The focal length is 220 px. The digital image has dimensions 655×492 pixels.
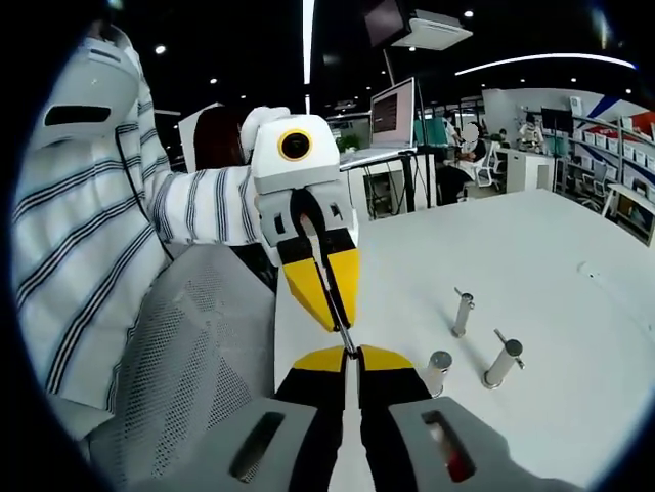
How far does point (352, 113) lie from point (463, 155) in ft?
10.917

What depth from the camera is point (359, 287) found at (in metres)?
0.355

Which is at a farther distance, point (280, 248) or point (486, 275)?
point (486, 275)

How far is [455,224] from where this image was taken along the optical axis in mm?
491

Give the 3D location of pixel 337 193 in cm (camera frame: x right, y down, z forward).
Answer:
(-0.4, -4.9, 18.2)

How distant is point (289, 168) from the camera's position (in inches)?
6.50

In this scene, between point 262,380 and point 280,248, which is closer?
point 280,248

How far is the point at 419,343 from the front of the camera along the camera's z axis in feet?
0.772

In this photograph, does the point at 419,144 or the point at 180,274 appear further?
the point at 419,144

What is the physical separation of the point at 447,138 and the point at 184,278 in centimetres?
192.5

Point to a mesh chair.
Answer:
(195, 339)

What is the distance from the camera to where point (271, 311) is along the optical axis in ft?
1.142

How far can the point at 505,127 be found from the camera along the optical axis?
3418 mm

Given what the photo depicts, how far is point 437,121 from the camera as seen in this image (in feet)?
4.738

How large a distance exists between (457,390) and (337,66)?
15.164 ft

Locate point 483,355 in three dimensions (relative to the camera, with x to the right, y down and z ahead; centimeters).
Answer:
(16.6, 12.3, 19.2)

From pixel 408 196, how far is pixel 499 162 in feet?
10.319

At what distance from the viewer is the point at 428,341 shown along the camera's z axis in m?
0.234
